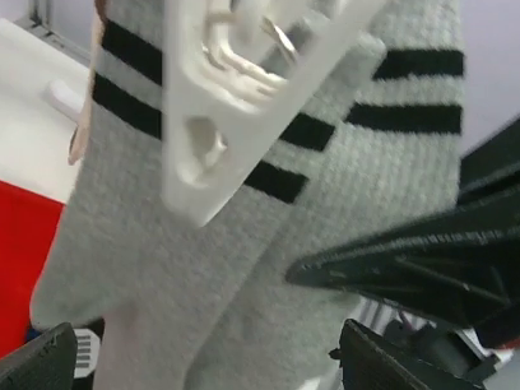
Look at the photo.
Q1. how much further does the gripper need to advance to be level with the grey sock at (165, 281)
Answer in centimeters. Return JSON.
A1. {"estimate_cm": 4.4}

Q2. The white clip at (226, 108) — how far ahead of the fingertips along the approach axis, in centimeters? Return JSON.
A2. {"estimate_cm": 4.5}

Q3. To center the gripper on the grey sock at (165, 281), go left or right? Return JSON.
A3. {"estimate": "left"}

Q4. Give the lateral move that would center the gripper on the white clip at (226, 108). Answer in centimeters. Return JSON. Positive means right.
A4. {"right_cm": 0.6}

